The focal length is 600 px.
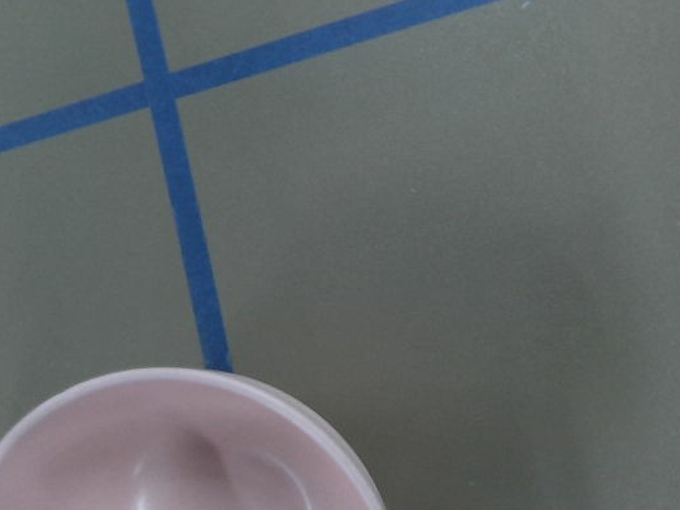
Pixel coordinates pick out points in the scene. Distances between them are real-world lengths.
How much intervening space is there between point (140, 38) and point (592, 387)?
0.659 ft

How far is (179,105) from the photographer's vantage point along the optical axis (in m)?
0.220

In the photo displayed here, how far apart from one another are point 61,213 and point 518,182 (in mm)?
165

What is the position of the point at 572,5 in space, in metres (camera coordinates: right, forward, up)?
(0.078, 0.201, 0.083)

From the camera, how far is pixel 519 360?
196mm

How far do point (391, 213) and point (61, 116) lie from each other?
129mm

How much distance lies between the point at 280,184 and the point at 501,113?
0.079m

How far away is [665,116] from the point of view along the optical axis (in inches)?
7.65

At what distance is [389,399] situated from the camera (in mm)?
202

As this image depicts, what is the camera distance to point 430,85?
0.207m

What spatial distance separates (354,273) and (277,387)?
0.159ft

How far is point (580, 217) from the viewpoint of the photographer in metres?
0.196

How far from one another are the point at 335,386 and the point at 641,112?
0.446 feet

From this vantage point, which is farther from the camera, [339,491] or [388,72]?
[388,72]

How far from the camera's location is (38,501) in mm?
174

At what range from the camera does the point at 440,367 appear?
7.86 inches

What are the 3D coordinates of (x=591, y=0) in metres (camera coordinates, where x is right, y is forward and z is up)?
(0.083, 0.200, 0.084)

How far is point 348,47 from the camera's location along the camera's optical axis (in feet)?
0.695

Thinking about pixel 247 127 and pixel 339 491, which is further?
pixel 247 127

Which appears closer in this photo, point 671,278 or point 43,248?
point 671,278

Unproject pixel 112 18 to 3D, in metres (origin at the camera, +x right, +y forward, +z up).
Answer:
(-0.085, 0.227, 0.088)
